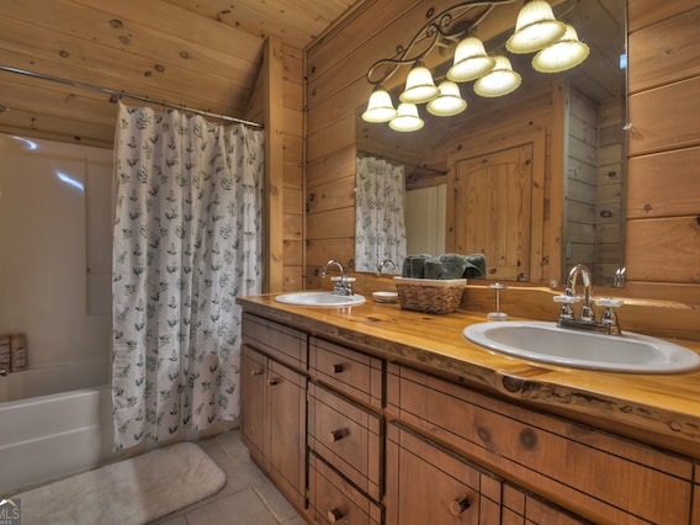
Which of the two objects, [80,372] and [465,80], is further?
[80,372]

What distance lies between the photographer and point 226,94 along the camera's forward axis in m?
2.23

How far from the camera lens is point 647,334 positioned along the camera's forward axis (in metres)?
0.97

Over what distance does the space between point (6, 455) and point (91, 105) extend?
1845 mm

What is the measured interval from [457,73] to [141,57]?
173 cm

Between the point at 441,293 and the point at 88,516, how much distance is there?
5.47 ft

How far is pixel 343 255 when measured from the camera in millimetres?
1982

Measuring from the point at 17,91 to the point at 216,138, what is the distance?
103cm

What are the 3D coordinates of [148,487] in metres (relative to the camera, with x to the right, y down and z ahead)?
(-0.92, 1.03, 1.53)

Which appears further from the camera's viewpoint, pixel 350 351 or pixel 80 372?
pixel 80 372

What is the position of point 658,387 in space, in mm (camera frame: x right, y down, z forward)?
(496, 202, 573)

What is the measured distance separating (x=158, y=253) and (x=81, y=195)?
829 millimetres

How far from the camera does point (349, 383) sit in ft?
3.42

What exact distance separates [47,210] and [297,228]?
60.3 inches

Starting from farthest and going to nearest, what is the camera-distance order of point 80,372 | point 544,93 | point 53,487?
point 80,372
point 53,487
point 544,93

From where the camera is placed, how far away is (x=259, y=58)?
7.01 feet

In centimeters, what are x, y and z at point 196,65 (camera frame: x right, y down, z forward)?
(-92, -118, 201)

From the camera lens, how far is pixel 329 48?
205 cm

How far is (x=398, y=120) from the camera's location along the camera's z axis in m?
1.64

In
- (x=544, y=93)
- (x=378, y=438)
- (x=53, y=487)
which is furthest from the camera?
(x=53, y=487)

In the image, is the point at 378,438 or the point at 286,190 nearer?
the point at 378,438

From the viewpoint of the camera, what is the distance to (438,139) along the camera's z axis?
1489 millimetres

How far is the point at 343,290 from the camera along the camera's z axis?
1.74m
